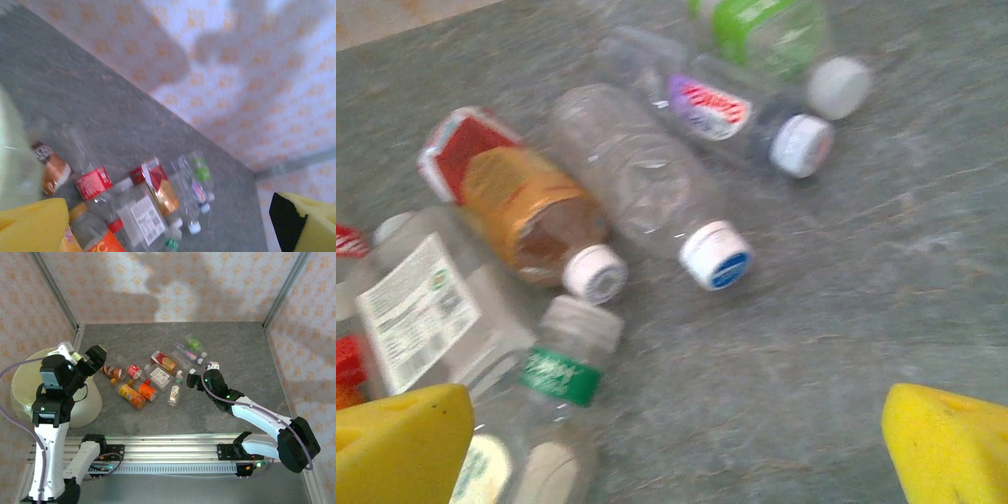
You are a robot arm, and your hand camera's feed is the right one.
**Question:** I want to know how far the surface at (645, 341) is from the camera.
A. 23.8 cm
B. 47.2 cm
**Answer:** A

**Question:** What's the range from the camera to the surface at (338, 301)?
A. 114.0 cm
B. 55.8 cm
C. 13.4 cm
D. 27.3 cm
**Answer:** D

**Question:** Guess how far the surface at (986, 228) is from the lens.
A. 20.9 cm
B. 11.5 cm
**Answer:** A

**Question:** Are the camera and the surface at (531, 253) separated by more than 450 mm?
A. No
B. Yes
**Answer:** A

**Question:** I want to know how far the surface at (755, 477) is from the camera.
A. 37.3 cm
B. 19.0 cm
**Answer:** B

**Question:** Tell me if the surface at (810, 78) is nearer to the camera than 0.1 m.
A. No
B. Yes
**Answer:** A

